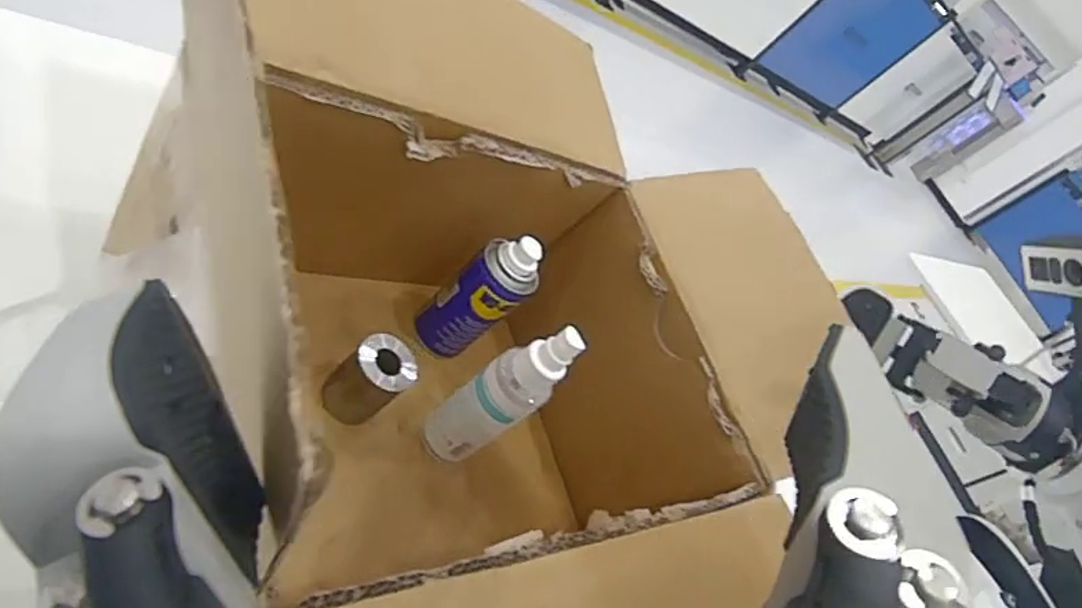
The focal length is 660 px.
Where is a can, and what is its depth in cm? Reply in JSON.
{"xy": [478, 294], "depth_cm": 42.7}
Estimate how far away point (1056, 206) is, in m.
4.91
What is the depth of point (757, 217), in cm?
50.3
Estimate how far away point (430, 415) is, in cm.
44.7
